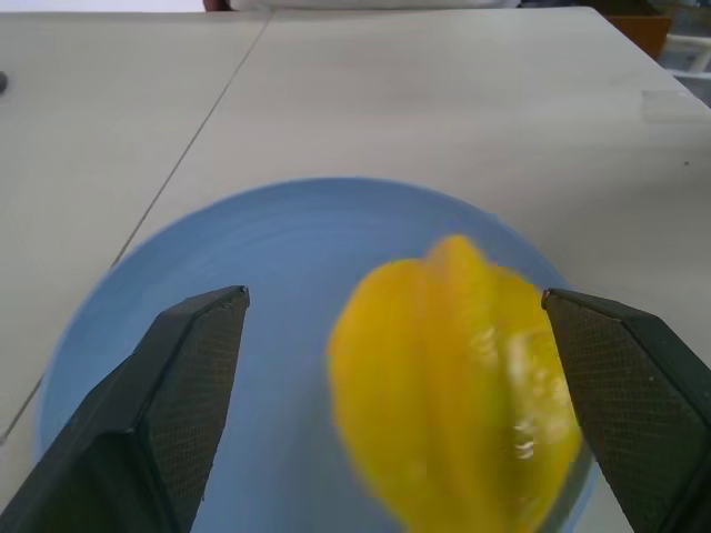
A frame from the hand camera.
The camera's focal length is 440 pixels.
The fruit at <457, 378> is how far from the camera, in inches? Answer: roughly 4.2 inches
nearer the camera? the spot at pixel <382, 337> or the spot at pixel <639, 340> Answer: the spot at pixel <639, 340>
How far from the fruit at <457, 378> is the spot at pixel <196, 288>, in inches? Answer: roughly 5.4 inches
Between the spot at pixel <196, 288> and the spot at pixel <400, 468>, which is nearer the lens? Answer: the spot at pixel <400, 468>
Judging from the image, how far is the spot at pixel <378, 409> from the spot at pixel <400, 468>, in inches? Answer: roughly 0.6 inches
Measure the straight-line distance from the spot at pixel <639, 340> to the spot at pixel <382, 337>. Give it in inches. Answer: roughly 2.7 inches
